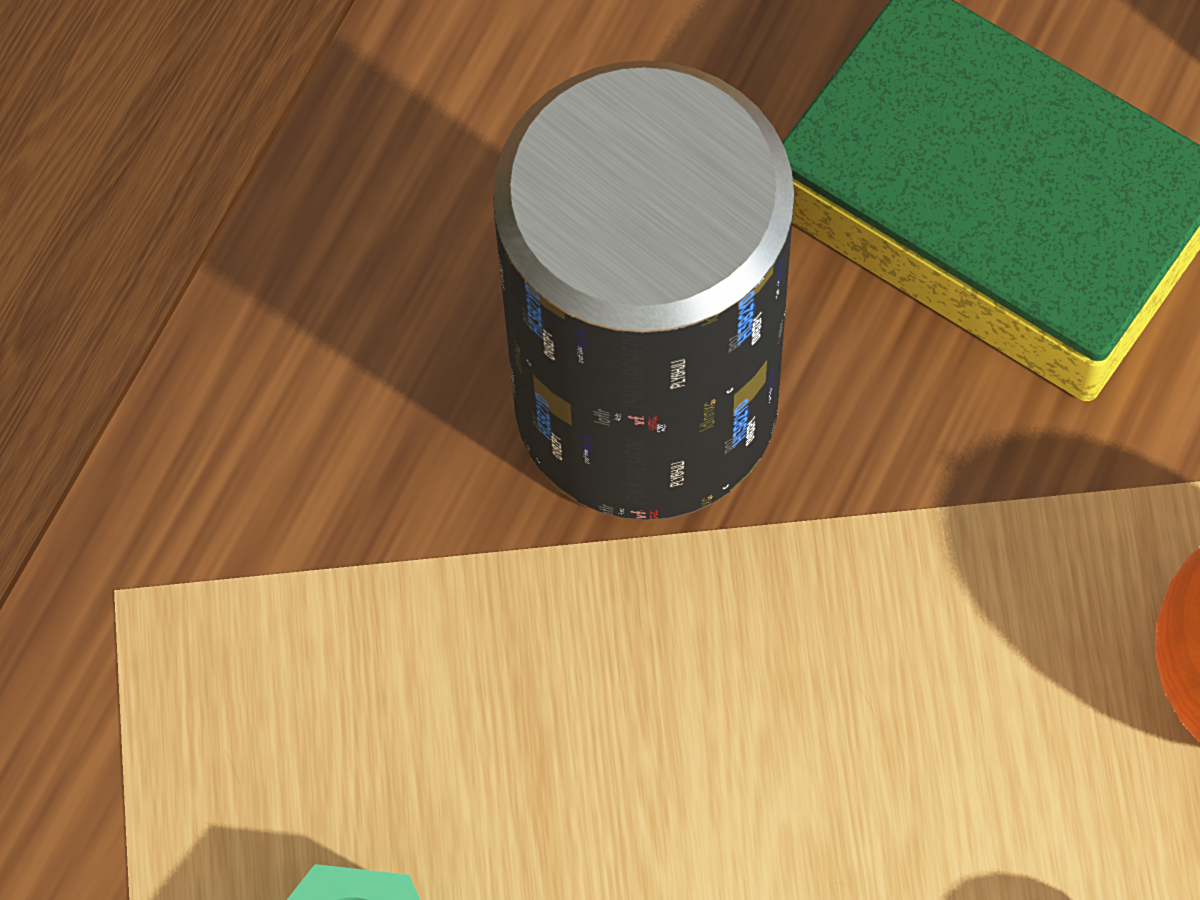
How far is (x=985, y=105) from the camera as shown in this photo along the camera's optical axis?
852mm

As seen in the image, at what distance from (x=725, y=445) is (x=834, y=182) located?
0.257 feet

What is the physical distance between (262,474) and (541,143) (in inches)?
5.73

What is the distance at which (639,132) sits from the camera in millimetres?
750

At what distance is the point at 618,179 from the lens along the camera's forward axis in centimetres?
74.6

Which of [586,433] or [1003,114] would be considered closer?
[586,433]

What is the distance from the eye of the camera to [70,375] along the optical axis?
72.16 inches

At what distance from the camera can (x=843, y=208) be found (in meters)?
0.848

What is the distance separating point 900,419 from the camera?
0.855 metres

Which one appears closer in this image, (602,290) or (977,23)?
(602,290)

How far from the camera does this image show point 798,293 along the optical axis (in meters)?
0.869

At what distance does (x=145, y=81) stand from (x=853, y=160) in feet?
3.631

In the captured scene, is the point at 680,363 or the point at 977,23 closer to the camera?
the point at 680,363

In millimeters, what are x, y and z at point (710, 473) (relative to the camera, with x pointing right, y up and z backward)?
(27, -6, -823)

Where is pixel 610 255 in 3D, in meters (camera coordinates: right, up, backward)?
(0.002, 0.042, -0.739)

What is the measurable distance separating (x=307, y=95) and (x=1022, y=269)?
19.5 cm

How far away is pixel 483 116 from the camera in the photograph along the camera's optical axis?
2.918 feet
